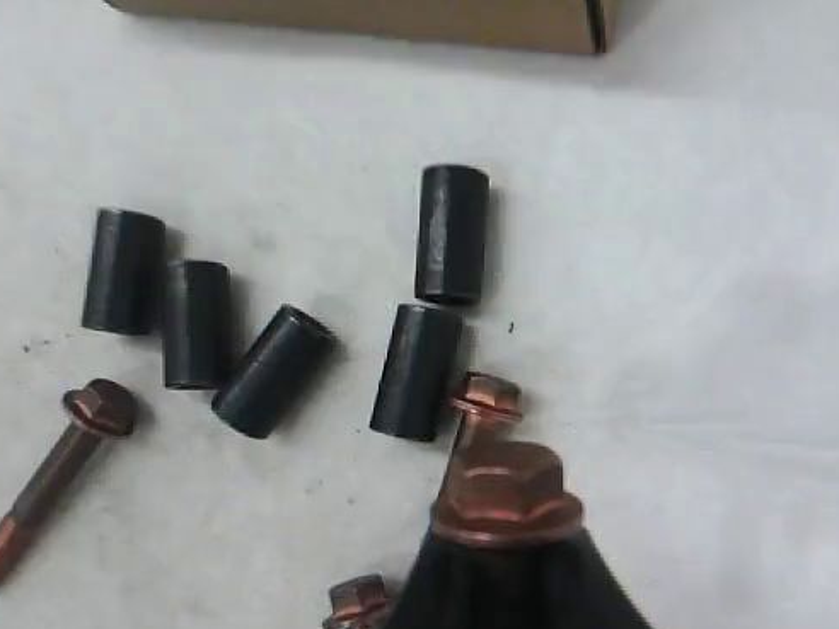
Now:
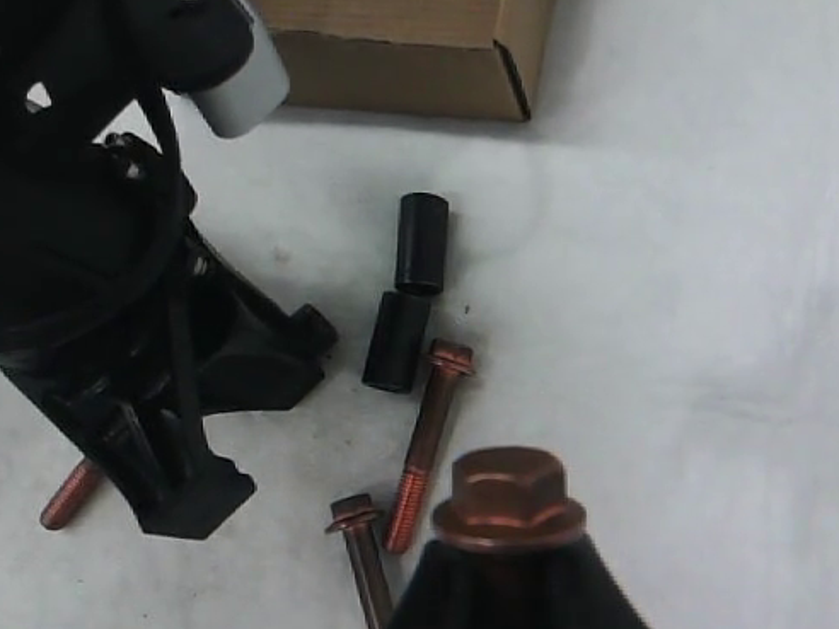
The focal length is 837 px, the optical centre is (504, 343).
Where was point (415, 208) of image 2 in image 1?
[443, 186]
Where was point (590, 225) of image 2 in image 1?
[687, 213]
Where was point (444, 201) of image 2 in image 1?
[482, 176]
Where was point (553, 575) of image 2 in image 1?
on the gripper
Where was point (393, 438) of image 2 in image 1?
[410, 500]
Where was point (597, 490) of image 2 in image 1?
[688, 588]
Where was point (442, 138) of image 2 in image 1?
[480, 81]
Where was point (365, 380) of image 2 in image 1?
[374, 423]
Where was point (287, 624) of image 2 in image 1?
out of view
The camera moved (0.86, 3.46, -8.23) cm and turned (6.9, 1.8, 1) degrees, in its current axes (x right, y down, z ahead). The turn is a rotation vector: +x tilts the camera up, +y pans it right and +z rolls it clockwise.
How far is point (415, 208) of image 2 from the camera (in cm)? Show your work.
Match in image 1: (443, 186)
Lens distortion: small
Without the rotation = (443, 186) rotated by (-6.9, -1.8, -1) degrees = (416, 290)
Parallax in y = 290 - 208 = 82 px
Pixels from centre = 290 - 343 = -53 px
Depth = (focal length * move down - pixels from centre * move ahead) / parallax = (837 * 3.46 - (-53) * (-8.23)) / 82 = (2896.02 - 436.19) / 82 = 2459.83 / 82 = 30.0 cm
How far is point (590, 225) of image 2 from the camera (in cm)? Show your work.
Match in image 1: (687, 213)
Lens distortion: small
Without the rotation = (687, 213) rotated by (-6.9, -1.8, -1) degrees = (656, 312)
Parallax in y = 312 - 225 = 87 px
Pixels from centre = 312 - 343 = -31 px
Depth = (focal length * move down - pixels from centre * move ahead) / parallax = (837 * 3.46 - (-31) * (-8.23)) / 87 = (2896.02 - 255.13) / 87 = 2640.89 / 87 = 30.4 cm
